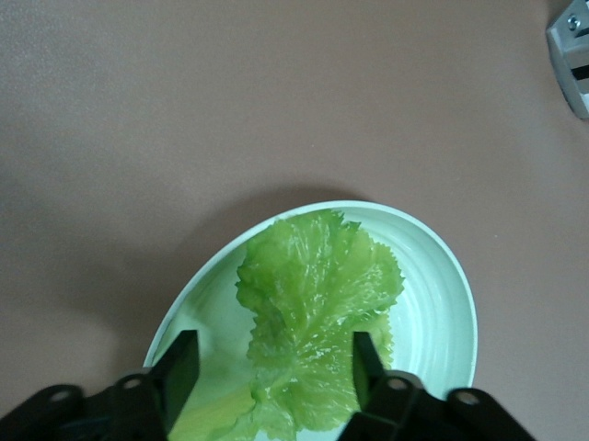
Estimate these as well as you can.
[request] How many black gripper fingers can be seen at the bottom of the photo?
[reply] Two
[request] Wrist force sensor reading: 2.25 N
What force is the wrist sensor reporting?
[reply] The wrist sensor is reporting a force of 2.25 N.
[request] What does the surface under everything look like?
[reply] A plain, smooth brownish-grey surface
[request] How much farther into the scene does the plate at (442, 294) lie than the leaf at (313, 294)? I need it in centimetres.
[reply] Just about 3.8 cm.
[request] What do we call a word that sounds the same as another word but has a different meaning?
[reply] It is called a homophone.
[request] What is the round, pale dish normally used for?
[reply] It is normally used for holding or serving food.
